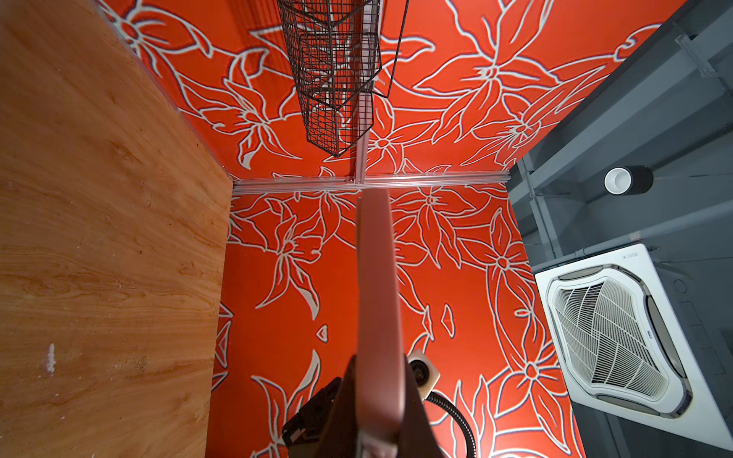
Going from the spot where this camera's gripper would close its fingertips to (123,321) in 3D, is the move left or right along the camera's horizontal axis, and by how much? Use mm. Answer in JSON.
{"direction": "left", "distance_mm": 359}

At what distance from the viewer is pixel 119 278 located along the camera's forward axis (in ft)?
1.202

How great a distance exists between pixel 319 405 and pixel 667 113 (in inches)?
112.63

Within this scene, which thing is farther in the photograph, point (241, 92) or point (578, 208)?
point (578, 208)

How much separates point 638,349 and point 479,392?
157.7 cm

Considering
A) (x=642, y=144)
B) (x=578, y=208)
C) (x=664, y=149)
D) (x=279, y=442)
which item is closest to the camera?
(x=279, y=442)

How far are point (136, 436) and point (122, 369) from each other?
10.6 cm

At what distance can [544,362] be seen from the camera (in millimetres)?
746

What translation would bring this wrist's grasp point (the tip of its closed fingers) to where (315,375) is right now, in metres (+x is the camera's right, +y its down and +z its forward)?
(-0.153, 0.340, 0.596)

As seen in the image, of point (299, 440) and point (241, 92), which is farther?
point (241, 92)

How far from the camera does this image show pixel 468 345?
29.36 inches

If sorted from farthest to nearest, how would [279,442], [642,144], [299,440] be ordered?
[642,144]
[279,442]
[299,440]

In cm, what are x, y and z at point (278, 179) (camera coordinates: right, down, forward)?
(-30.6, -12.5, 84.0)

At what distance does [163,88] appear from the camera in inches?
19.85

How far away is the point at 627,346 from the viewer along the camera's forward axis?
5.238 ft

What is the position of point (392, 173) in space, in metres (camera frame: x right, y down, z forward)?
(0.067, -0.150, 0.874)

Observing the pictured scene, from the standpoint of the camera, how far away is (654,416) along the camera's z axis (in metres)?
1.477

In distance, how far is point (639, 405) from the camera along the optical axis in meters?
1.545

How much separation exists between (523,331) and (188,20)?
103.0 cm

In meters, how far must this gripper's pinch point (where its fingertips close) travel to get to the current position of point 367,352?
0.036

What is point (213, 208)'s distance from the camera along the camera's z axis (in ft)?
2.119

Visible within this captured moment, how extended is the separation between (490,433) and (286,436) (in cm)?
69.4

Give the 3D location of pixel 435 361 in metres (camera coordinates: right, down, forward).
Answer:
(0.176, 0.372, 0.724)

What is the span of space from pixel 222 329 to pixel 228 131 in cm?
49.7

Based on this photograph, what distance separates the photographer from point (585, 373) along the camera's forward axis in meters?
1.878

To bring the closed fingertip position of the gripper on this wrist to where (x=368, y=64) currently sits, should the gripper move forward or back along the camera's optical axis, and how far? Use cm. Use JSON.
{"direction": "forward", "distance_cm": 36.6}

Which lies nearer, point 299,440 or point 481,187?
point 299,440
